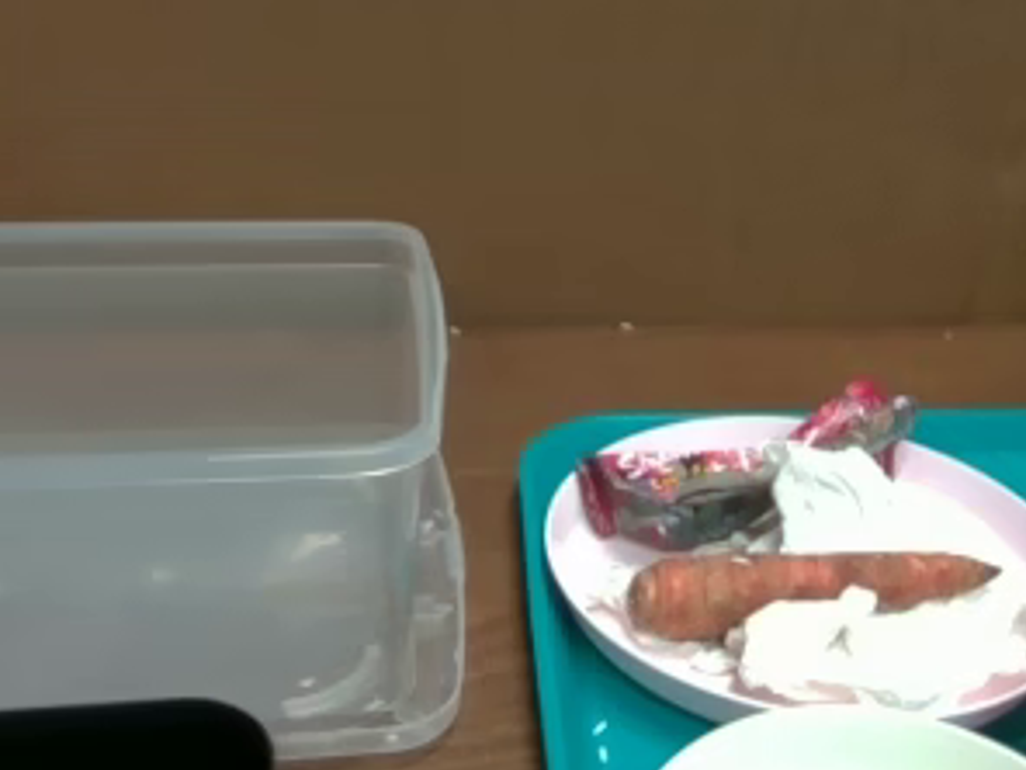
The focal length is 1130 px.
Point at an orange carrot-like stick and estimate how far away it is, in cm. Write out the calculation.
Position in the image: (698, 591)
Edge pixels: (628, 599), (968, 592)
Span in pixels = sqrt((968 - 628)^2 + (599 - 592)^2) = 340 px
True span ≈ 11.6 cm
Distance = focal length * true span / span in pixels = 1130 * 11.6 / 340 = 38.6 cm
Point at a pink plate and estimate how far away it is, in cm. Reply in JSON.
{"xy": [590, 563], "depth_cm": 40.6}
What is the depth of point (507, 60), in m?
0.55
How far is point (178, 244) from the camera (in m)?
0.42
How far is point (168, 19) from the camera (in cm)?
52.5
